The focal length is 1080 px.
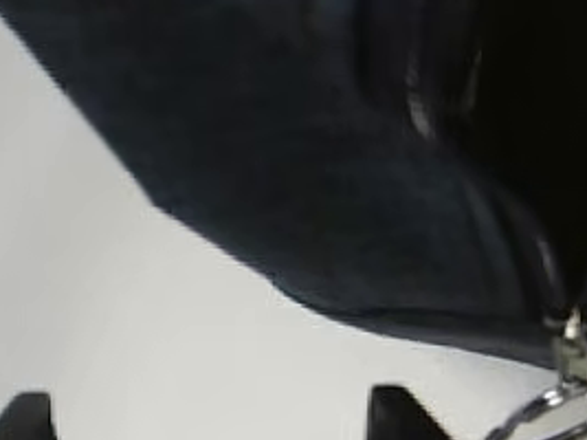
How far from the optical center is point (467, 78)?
84mm

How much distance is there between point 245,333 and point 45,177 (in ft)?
0.244

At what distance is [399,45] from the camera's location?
0.079m

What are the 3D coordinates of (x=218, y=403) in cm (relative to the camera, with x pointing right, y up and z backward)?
(-1.8, -4.4, -25.6)

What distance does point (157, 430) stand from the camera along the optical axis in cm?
26.0

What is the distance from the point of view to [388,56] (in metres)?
0.080

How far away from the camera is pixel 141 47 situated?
97 millimetres

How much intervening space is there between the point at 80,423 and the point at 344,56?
0.207m

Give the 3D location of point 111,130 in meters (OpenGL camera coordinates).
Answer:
(-0.019, 0.009, -0.109)

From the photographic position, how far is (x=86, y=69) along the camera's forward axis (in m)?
0.101

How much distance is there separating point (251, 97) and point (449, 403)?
15.0 cm

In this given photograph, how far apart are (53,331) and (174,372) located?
38 mm

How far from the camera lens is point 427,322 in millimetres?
153

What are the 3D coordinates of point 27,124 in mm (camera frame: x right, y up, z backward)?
(-74, 27, -294)

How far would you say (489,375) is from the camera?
9.24 inches

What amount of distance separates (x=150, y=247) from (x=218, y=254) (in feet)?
0.064

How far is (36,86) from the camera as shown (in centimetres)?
29.6
